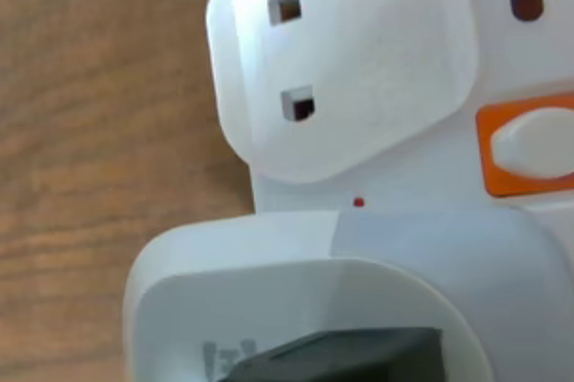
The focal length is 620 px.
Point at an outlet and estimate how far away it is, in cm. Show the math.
Position in the image: (340, 8)
Edge pixels: (215, 65), (475, 32)
Size in pixels = sqrt((475 - 215)**2 + (65 - 32)**2) = 262 px
Real size ~ 4.7 cm
Depth = focal length * real size / size in pixels = 620 * 4.7 / 262 = 11.1 cm
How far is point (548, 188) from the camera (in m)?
0.101
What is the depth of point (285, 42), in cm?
11.4
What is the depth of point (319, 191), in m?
0.115
